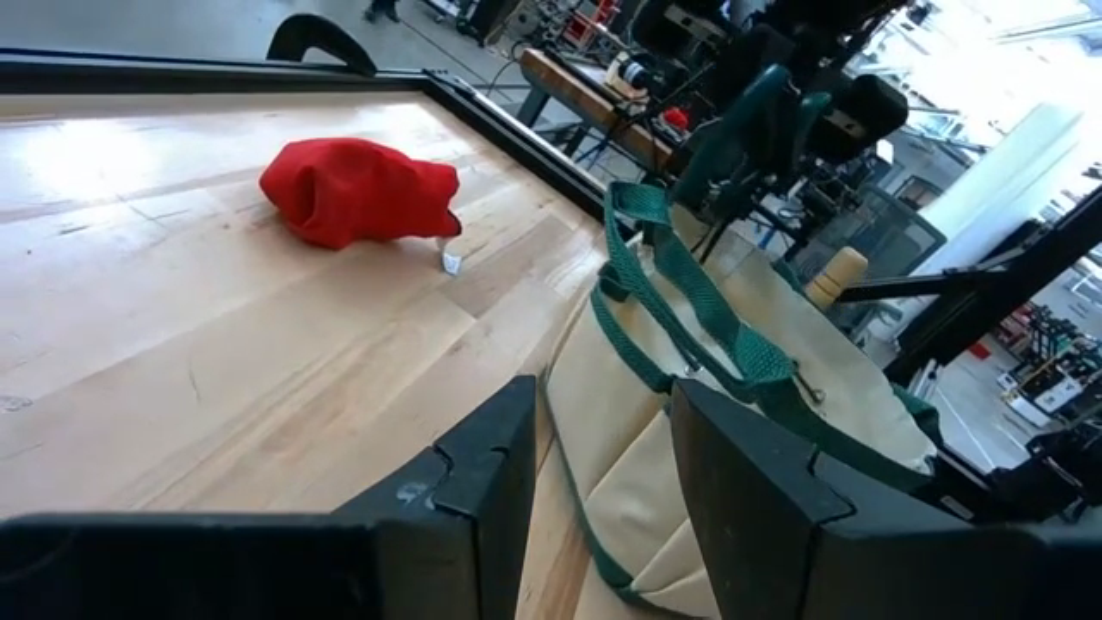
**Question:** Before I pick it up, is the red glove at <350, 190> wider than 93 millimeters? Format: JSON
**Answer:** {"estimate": false}

